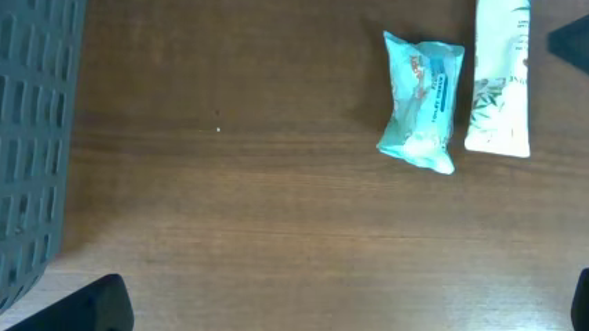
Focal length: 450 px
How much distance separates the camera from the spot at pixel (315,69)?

42.5 centimetres.

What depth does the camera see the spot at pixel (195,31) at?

42.5 centimetres.

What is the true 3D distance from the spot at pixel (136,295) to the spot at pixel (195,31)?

24.5 centimetres.

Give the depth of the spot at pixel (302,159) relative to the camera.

42.7 centimetres.

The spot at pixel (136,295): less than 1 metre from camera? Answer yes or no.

Yes.

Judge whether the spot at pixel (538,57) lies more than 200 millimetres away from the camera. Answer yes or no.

Yes.

